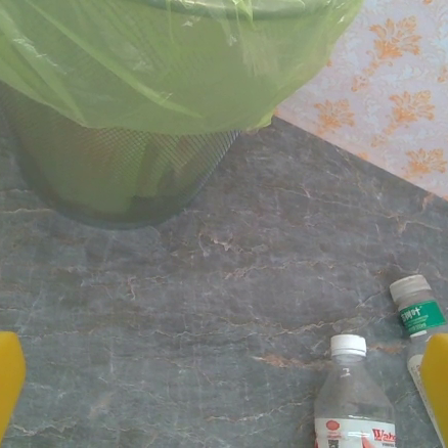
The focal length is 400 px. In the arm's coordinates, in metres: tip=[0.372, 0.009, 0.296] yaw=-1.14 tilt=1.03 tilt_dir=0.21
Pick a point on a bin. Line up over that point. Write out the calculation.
Bin: at (130, 71)
Spot straight below the gripper: (106, 416)
Gap right in the image ≈ -0.029 m (as if seen from straight overhead; perspective puts the point's pixel right of the landing spot)
Gap up in the image ≈ 0.136 m
Image right, in the arm's axes = (cos(yaw), sin(yaw)) = (cos(-1.14), sin(-1.14)) = (0.418, -0.909)
Image up, in the arm's axes = (-sin(yaw), cos(yaw)) = (0.909, 0.418)
Move = gap right * image right + gap up * image up = -0.029 * (0.418, -0.909) + 0.136 * (0.909, 0.418) = (0.112, 0.083) m
Goal = tip + move = (0.372, 0.009) + (0.112, 0.083) = (0.484, 0.092) m
Length of the move = sqrt(0.112^2 + 0.083^2) = 0.139 m
Already lined up (within 0.02 m)? 0.139 >= 0.02, so no
